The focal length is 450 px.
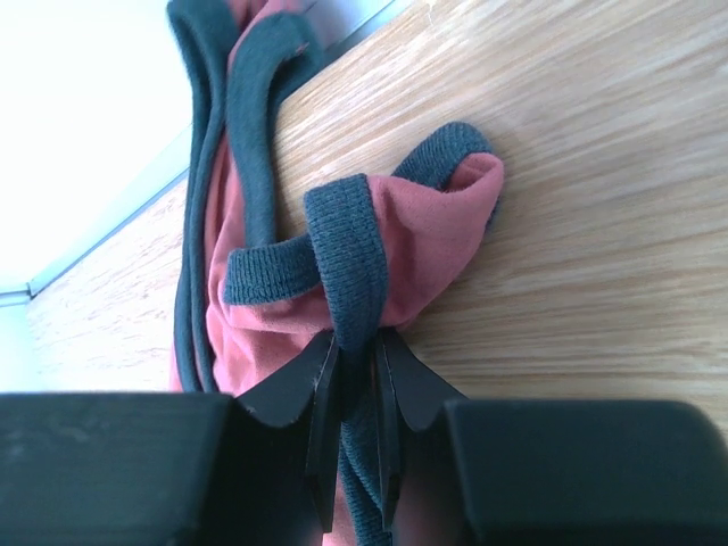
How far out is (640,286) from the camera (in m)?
0.097

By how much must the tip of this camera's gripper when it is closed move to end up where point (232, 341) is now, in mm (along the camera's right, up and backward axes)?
(-45, -7, -12)

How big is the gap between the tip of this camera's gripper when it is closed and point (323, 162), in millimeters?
60

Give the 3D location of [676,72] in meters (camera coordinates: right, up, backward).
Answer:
(0.062, 0.040, -0.087)

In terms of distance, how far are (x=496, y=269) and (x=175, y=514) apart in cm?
10.4

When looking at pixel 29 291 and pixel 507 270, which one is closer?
pixel 507 270

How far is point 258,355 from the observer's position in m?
0.150

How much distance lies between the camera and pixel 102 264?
1.176ft

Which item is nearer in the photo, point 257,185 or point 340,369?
point 340,369

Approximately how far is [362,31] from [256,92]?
4.7 centimetres

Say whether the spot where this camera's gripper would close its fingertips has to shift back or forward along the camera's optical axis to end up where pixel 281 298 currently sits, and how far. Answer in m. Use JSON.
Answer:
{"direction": "back", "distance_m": 0.024}

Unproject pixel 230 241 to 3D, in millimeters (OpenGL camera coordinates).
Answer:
(-53, 12, -175)

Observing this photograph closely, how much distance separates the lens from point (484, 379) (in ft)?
0.418

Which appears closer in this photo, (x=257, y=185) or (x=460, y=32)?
(x=460, y=32)

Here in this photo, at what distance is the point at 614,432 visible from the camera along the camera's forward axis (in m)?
0.032

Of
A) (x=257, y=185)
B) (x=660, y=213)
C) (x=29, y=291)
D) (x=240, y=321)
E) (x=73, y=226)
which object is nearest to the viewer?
(x=660, y=213)

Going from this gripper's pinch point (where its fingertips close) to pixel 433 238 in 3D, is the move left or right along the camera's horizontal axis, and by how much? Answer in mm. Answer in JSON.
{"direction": "right", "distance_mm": 20}

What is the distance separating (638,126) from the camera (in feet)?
0.304

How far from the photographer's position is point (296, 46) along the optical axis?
0.154 meters

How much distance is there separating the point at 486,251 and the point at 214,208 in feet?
0.408

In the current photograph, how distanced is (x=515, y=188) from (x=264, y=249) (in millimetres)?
70

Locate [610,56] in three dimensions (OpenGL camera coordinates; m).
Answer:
(0.053, 0.046, -0.095)

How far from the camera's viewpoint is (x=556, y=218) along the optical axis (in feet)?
0.351

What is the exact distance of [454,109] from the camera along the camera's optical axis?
12.2 centimetres

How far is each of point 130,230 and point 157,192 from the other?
0.044m

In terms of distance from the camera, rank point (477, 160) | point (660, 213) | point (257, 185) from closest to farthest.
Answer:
1. point (660, 213)
2. point (477, 160)
3. point (257, 185)

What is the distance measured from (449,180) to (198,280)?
0.131 metres
